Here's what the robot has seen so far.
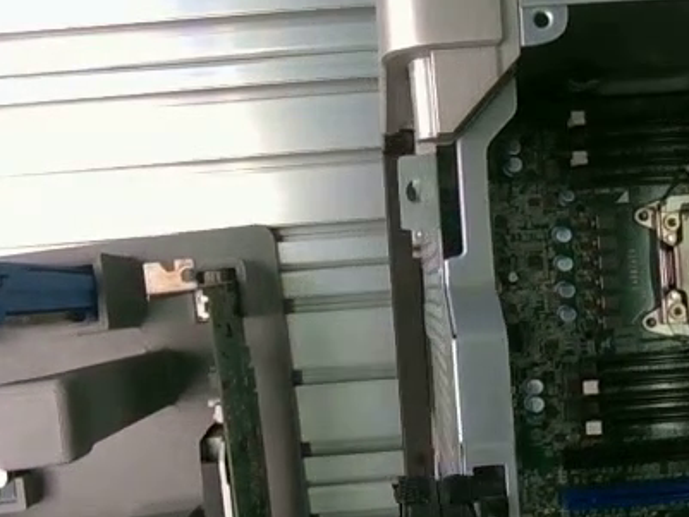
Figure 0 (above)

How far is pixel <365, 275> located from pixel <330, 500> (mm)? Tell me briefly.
Around 125mm.

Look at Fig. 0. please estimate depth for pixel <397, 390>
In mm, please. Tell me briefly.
Close to 369mm.

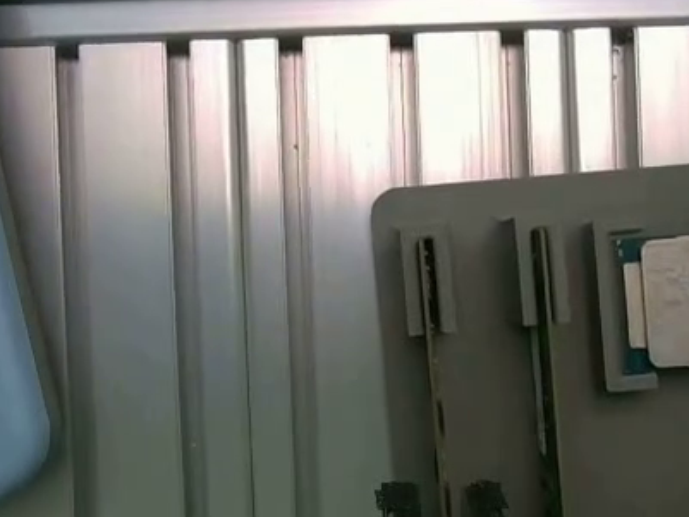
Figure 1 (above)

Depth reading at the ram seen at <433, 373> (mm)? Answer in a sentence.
The camera is 215mm from the ram seen at <433, 373>.

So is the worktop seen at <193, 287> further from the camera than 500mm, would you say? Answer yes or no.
no

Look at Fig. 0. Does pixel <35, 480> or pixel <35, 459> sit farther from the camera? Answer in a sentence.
Pixel <35, 480> is the more distant one.

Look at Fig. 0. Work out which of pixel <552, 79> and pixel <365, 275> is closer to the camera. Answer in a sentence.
That would be pixel <552, 79>.

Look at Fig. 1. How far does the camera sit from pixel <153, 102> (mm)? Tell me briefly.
Close to 251mm.

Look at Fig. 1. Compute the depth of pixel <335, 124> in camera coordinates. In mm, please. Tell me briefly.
Roughly 247mm.

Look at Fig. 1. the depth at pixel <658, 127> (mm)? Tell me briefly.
About 238mm.

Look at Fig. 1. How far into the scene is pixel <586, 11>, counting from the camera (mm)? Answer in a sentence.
It's about 242mm away.

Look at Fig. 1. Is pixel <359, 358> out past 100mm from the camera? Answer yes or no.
yes

